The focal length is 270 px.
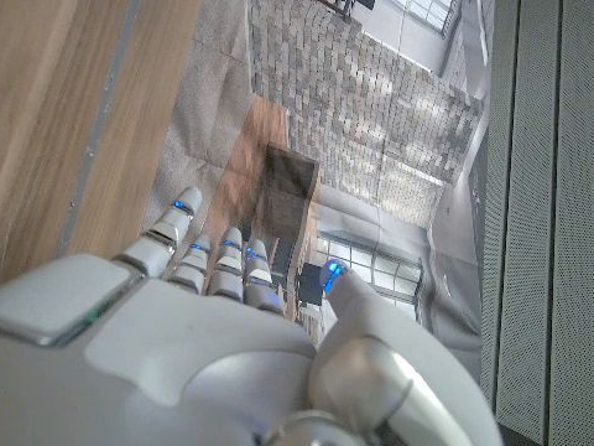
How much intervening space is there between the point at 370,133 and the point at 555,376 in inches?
48.23

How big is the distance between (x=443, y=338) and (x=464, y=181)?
1.279ft

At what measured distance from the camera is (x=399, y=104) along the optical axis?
73.7 cm

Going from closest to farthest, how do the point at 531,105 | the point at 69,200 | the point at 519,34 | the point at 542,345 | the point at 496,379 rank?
the point at 69,200 → the point at 542,345 → the point at 496,379 → the point at 531,105 → the point at 519,34

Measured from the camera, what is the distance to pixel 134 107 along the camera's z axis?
29.7 cm

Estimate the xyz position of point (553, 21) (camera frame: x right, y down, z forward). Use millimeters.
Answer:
(1248, -909, 1462)

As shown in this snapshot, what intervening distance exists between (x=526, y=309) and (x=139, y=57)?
163.3 centimetres

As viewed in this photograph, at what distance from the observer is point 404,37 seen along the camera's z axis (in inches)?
30.81

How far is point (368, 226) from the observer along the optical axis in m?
0.635

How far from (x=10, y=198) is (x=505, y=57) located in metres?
2.149

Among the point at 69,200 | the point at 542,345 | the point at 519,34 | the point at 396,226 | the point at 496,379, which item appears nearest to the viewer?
the point at 69,200

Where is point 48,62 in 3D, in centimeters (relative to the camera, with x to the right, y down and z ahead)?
(-14.2, -8.5, 14.9)

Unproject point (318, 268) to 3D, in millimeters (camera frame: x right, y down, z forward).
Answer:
(44, 90, 588)

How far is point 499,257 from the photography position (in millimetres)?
1433

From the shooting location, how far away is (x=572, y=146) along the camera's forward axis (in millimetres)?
1271

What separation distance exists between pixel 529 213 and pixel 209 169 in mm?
1494

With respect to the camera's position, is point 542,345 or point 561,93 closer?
point 542,345

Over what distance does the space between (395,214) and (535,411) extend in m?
1.155

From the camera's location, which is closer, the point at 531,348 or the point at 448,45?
the point at 448,45

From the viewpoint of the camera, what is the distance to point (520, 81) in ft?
5.031

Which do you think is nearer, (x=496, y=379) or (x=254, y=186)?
(x=254, y=186)

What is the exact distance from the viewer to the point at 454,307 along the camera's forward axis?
70.1cm

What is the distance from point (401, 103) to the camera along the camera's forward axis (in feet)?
2.431
